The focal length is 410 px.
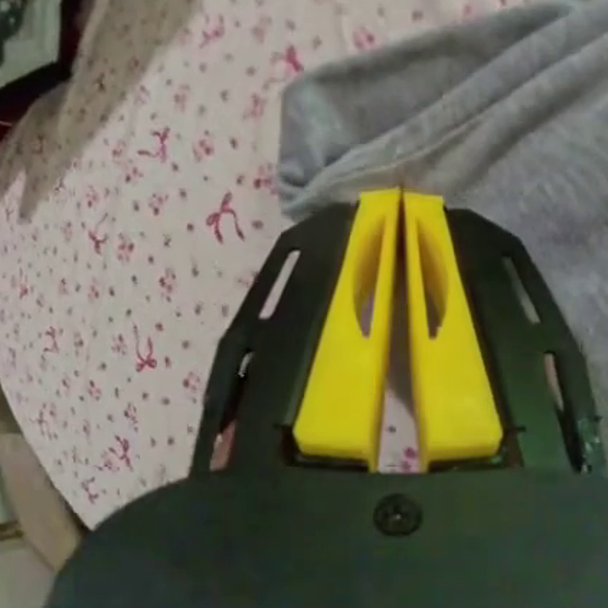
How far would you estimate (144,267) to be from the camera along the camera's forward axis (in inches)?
14.58

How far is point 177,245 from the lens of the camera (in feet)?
1.137

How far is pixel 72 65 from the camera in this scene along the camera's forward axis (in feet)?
1.449

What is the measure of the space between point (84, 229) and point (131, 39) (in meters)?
0.214

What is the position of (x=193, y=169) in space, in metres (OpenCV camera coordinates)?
(-0.098, -0.110, 0.334)

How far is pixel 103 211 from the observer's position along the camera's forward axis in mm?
401

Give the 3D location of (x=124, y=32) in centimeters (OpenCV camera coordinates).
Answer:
(-22.8, -29.1, 38.6)

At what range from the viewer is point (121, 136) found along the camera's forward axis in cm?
38.3

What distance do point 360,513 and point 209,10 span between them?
1.363 ft

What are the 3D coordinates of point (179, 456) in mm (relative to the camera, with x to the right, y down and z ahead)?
(-108, 130, 338)

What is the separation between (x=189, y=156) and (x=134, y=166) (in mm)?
77

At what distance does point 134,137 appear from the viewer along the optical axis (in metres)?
0.373

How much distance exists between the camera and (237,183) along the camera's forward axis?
0.310 metres

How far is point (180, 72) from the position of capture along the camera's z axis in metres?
0.340

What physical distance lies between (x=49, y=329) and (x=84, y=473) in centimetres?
18.9

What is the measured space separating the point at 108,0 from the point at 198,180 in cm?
33.3

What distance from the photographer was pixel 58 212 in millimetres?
450
